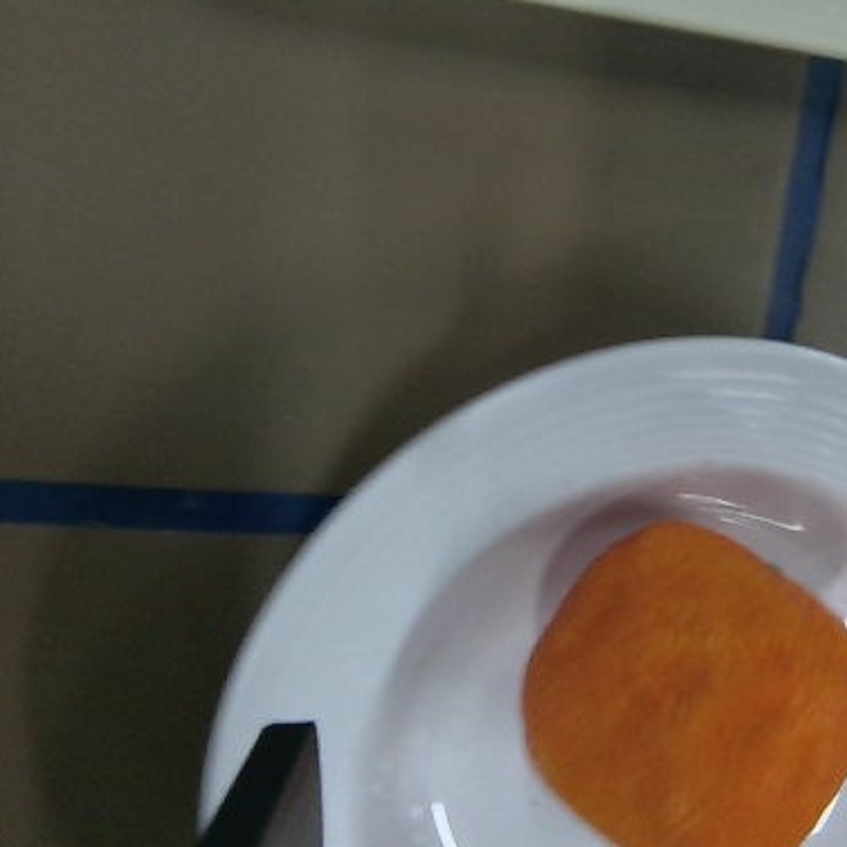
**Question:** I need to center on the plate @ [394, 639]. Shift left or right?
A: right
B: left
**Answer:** B

